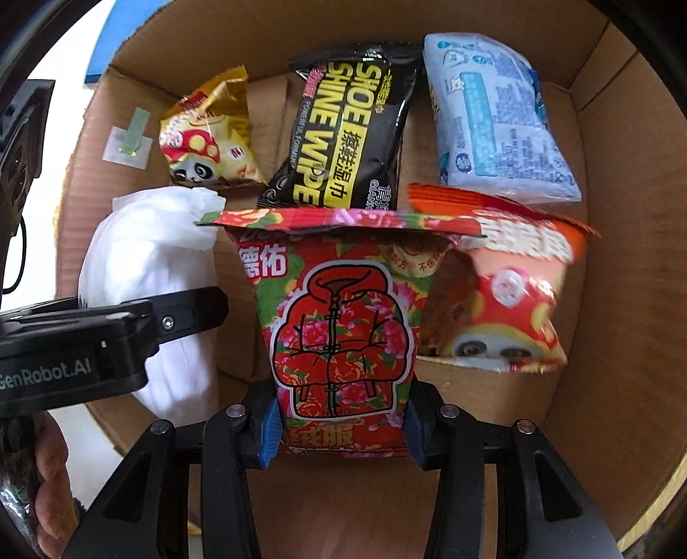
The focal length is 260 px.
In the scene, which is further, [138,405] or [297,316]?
[138,405]

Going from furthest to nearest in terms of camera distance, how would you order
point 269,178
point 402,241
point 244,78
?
point 269,178
point 244,78
point 402,241

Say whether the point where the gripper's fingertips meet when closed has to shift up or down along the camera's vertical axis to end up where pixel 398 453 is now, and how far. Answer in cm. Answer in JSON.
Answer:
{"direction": "down", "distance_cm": 3.2}

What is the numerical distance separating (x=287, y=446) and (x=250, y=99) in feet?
0.746

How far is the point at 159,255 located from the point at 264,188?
0.088 metres

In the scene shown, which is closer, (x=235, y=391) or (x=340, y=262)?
(x=340, y=262)

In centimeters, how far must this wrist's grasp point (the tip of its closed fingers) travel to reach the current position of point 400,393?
4.7

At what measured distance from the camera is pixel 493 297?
0.256ft

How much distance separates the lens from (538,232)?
0.248 feet

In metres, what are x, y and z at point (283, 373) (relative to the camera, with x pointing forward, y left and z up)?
(0.085, 0.019, -0.027)

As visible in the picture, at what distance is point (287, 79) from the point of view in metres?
0.145

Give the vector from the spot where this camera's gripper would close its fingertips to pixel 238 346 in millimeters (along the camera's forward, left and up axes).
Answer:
(44, 73, -1)

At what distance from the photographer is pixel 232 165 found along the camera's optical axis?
133 millimetres

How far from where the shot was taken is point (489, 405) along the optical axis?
0.128 m

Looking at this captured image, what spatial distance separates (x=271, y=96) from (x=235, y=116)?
0.137 ft

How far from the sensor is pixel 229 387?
174 mm

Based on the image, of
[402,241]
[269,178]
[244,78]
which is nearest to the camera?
[402,241]

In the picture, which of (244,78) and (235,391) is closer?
(244,78)

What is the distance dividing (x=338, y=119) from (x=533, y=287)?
0.121 m

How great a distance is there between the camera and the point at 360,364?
0.083 m

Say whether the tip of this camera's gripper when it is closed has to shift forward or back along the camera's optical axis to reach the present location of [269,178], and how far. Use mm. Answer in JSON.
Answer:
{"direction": "forward", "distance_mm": 28}

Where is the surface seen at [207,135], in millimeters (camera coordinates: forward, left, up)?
(116, 75, 88)

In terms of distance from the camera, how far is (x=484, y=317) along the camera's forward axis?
81 millimetres

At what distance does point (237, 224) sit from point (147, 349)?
0.162 ft

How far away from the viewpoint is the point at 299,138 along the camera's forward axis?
125 millimetres

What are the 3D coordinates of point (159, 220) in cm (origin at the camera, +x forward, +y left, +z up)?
(8.2, 7.1, 2.8)

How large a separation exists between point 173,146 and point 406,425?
0.603 ft
